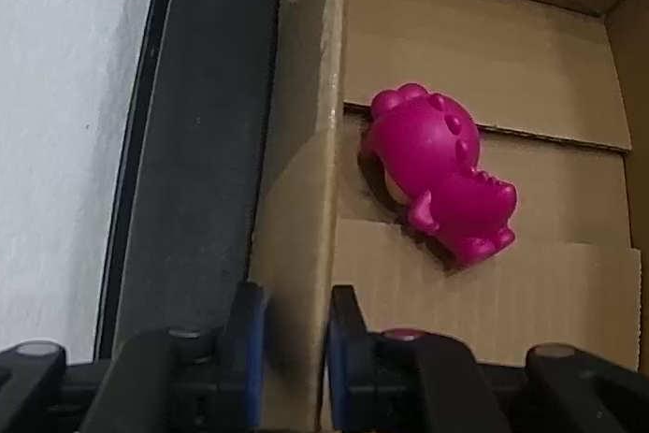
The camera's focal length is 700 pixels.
### The magenta dinosaur toy at (x=426, y=143) is the destination. Which way should the black tray at (x=198, y=114) be pushed: left or right? Answer in JSON.
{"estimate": "right"}

### Compared with 14 millimetres, is the magenta dinosaur toy at (x=426, y=143) narrower? Answer in JSON.
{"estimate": false}

